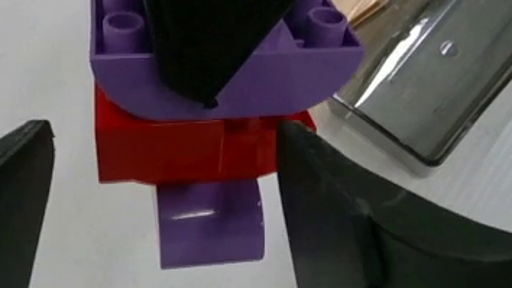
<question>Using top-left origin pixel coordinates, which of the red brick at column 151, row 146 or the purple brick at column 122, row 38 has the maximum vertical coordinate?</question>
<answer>the red brick</answer>
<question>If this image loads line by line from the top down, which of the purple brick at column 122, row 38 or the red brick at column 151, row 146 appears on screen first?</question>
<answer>the purple brick</answer>
